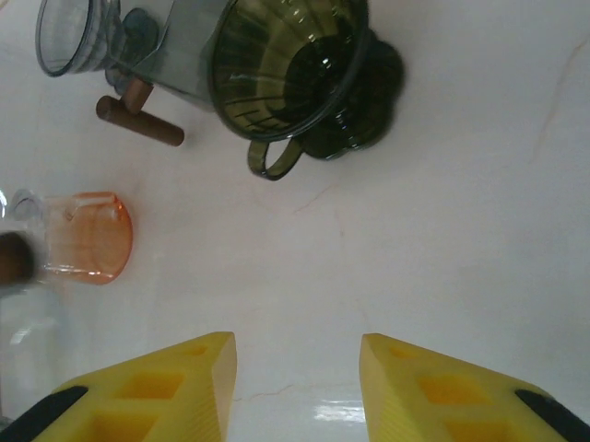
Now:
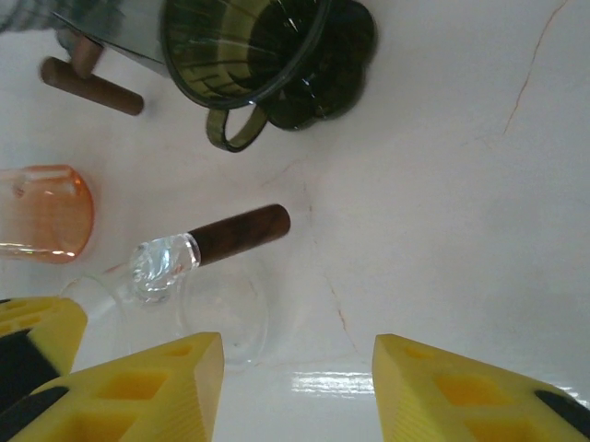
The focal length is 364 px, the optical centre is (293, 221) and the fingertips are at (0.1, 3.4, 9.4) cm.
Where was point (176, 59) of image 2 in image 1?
[221, 96]
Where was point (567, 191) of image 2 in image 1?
out of view
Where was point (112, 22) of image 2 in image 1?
[158, 62]
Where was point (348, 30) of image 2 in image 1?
[377, 67]
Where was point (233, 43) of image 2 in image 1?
[271, 81]
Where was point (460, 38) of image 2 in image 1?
[486, 71]
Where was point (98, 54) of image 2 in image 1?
[148, 93]
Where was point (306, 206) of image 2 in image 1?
[337, 231]
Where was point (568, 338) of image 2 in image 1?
out of view
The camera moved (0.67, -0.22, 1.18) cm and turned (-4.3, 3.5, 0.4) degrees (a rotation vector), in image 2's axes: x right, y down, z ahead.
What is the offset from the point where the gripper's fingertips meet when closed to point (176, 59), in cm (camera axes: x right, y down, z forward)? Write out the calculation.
Same point in image 1: (221, 96)
Lens distortion: small
With the camera's turn undone = (221, 96) rotated by (4.3, -3.5, -0.4) degrees = (194, 63)
Disparity in x = 194 - 176 = 18 px
Pixels from centre = 194 - 293 = -99 px
Depth = (focal length · move right - pixels from centre · move ahead) / disparity = (364 · 0.67 - (-99) · 1.18) / 18 = (243.88 - (-116.82)) / 18 = 360.7 / 18 = 20.0 cm
Right of the camera = (x - centre x) · depth / focal length = (176 - 293) · 20.0 / 364 = -6.4 cm
Down from the camera = (y - centre y) · depth / focal length = (59 - 221) · 20.0 / 364 = -8.9 cm
Offset = (right, down, depth) - fingertips = (-6.4, -8.9, 20.0) - (0.1, 3.4, 9.4) = (-6.5, -12.3, 10.6) cm
Would the fingertips close on that exact spot? no
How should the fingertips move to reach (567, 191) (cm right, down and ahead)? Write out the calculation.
Same point in image 1: out of view, so can't triangulate
Estimated depth ≈ 17.7 cm
Right of the camera ≈ 13.5 cm
Down from the camera ≈ -1.5 cm
Offset = (right, down, depth) - fingertips = (13.5, -1.5, 17.7) - (0.1, 3.4, 9.4) = (13.4, -4.9, 8.3) cm
Would the fingertips close on that exact spot? no
